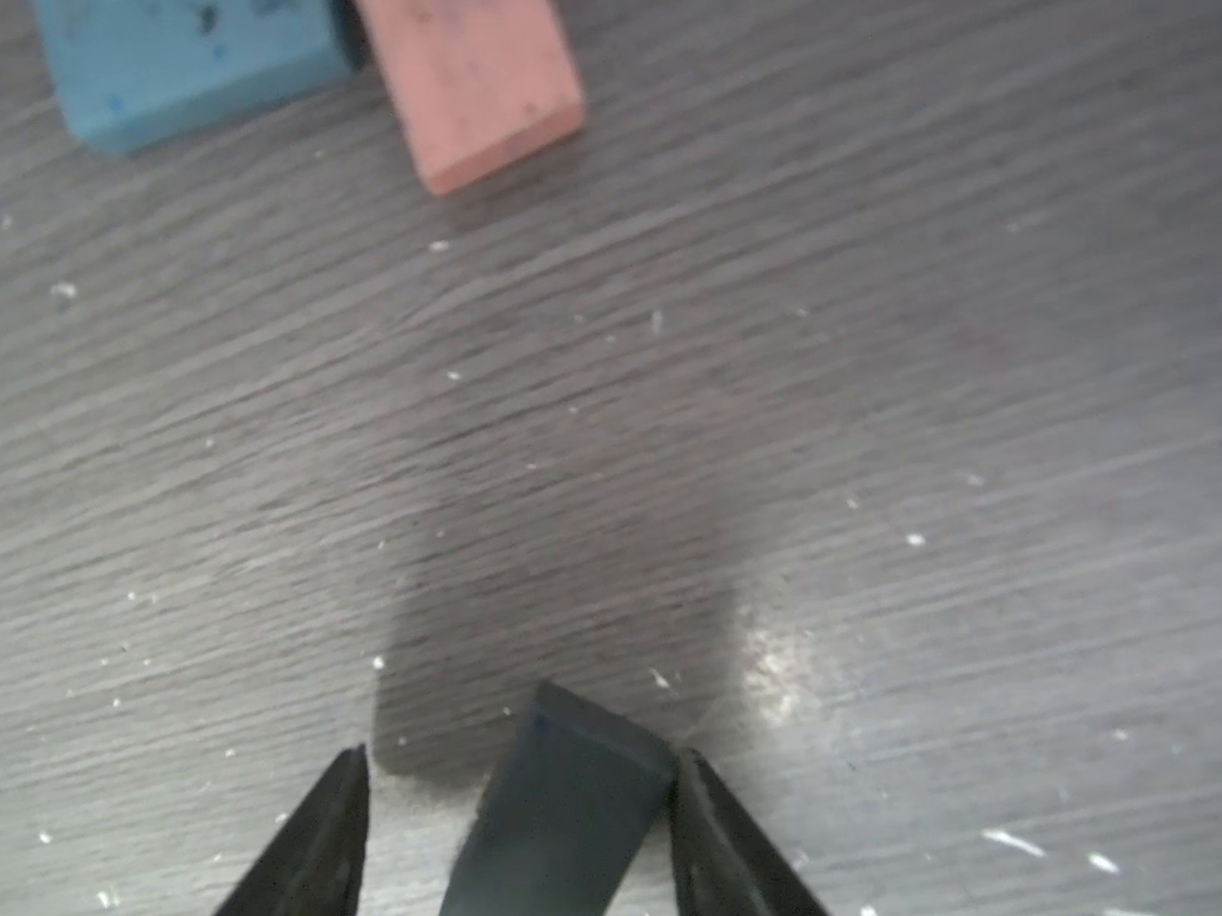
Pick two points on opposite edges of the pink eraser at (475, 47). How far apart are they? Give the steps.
True size ≈ 2.5 cm
Endpoints: (383, 81), (560, 17)
Size in the image = √((560 − 383)² + (81 − 17)²) = 188 px
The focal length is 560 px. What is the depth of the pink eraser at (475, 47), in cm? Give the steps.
Distance = focal length × true size / size in the image = 560 × 2.5 / 188 = 7.4 cm
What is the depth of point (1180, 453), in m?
0.079
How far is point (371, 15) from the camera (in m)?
0.075
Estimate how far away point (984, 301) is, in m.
0.079
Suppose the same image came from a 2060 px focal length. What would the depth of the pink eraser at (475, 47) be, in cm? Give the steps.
Distance = focal length × true size / size in the image = 2060 × 2.5 / 188 = 27.4 cm
